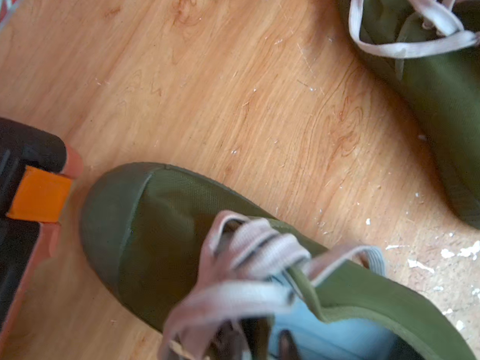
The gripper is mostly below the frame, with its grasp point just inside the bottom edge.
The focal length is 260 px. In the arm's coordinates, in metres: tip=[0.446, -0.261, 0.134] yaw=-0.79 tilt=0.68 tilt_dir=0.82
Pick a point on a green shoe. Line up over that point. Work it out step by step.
Green shoe: pixel (461, 52)
Spot straight below the gripper: (263, 295)
Gap right in the picture ~ 0.134 m
Gap up in the picture ~ 0.151 m
Picture right, in the arm's axes = (cos(yaw), sin(yaw)) = (cos(-0.79), sin(-0.79)) = (0.704, -0.710)
Picture up, in the arm's axes = (-sin(yaw), cos(yaw)) = (0.710, 0.704)
Move = gap right * picture right + gap up * picture up = 0.134 * (0.704, -0.710) + 0.151 * (0.710, 0.704) = (0.202, 0.011) m
New position = tip + move = (0.446, -0.261) + (0.202, 0.011) = (0.648, -0.250) m
Length of the move = sqrt(0.202**2 + 0.011**2) = 0.202 m
Already lined up (within 0.02 m)? 0.202 >= 0.02, so no
